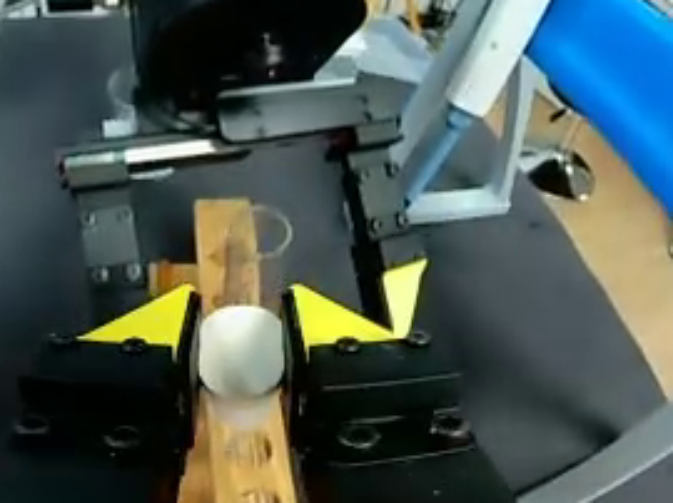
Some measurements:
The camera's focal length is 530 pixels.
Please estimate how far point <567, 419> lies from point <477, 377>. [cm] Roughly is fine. 8 centimetres
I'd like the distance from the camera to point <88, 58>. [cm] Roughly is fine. 54 centimetres
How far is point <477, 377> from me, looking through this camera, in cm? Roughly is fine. 38 centimetres
